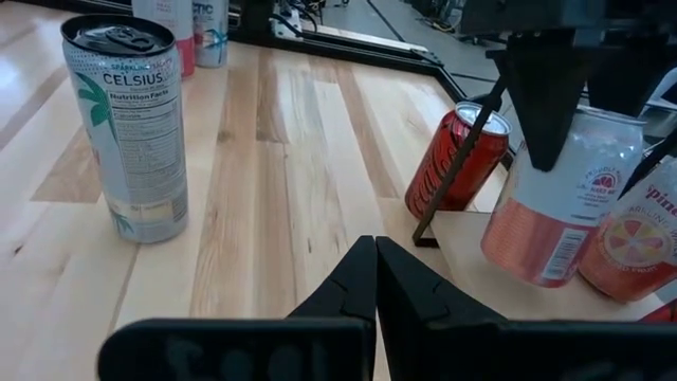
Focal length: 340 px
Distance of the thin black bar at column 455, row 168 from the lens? Roughly 28.7 centimetres.
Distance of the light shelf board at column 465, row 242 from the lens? Roughly 30.1 centimetres.
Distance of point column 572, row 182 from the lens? Roughly 21.0 centimetres.
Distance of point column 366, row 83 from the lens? Roughly 60.9 centimetres.
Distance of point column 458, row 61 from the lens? Roughly 343.9 centimetres.
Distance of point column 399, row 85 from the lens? Roughly 63.8 centimetres.
